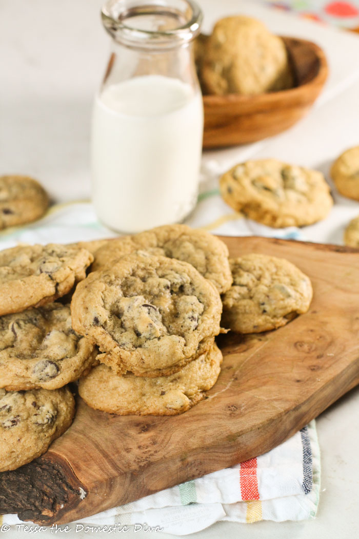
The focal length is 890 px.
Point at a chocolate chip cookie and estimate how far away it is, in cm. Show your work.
Pixel: (147, 312)
Edge pixels: (71, 310), (219, 314)
Span in pixels = √((219 - 71)² + (314 - 310)²) = 148 px
Actual span ≈ 7.7 cm
Distance = focal length × actual span / span in pixels = 890 × 7.7 / 148 = 46.3 cm
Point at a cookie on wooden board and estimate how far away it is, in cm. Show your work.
Pixel: (152, 388)
Edge pixels: (83, 398), (217, 377)
Span in pixels = √((217 - 83)² + (398 - 377)²) = 136 px
Actual span ≈ 7.0 cm
Distance = focal length × actual span / span in pixels = 890 × 7.0 / 136 = 45.8 cm
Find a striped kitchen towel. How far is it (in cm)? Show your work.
Pixel: (228, 494)
Edge pixels: (0, 522), (318, 473)
Span in pixels = √((318 - 0)² + (522 - 473)²) = 322 px
Actual span ≈ 16.8 cm
Distance = focal length × actual span / span in pixels = 890 × 16.8 / 322 = 46.4 cm
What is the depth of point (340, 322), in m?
0.51
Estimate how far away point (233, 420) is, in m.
0.46
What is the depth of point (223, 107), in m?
0.67
